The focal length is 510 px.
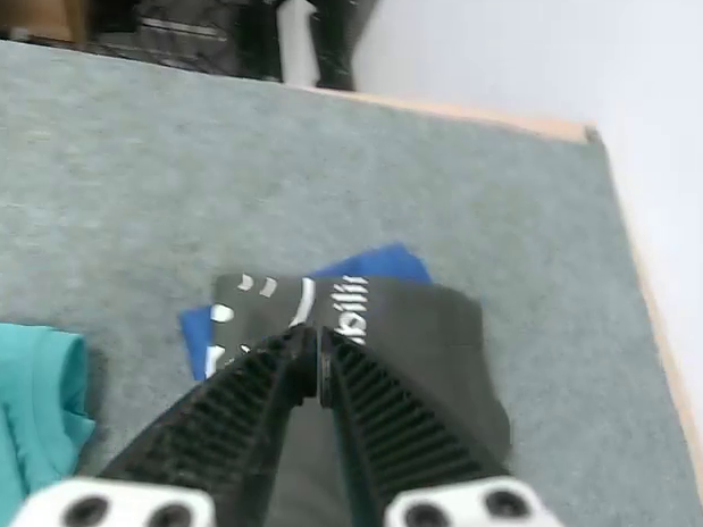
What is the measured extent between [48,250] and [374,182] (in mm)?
219

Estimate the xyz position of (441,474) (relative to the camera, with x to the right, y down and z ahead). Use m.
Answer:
(0.015, 0.034, 0.085)

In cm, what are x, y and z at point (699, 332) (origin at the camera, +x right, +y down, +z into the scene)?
(25.8, 5.1, 38.8)

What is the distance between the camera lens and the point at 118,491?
7.4cm

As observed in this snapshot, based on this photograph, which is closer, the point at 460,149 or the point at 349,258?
the point at 349,258

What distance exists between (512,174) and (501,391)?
0.578 ft

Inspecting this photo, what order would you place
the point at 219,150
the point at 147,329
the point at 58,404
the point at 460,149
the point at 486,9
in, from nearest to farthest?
the point at 58,404
the point at 147,329
the point at 219,150
the point at 460,149
the point at 486,9

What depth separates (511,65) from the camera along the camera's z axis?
0.596 metres

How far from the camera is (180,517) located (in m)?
0.073

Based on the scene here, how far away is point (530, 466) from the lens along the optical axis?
34.8 cm

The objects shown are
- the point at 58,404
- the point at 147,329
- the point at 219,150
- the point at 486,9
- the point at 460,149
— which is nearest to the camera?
the point at 58,404

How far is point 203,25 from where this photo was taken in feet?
3.811

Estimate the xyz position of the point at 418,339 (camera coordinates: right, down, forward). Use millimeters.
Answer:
(41, 46, 316)

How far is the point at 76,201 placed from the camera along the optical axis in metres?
0.318

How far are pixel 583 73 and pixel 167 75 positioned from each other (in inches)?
14.93

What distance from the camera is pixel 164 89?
0.360 meters

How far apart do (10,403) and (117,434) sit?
0.182 feet

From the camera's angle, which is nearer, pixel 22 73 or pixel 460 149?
pixel 22 73

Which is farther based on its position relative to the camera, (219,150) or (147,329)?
(219,150)

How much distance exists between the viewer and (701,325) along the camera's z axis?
1.268 ft

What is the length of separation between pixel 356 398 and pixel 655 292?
15.97 inches

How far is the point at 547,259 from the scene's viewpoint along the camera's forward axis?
406 millimetres

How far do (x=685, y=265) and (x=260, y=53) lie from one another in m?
1.025
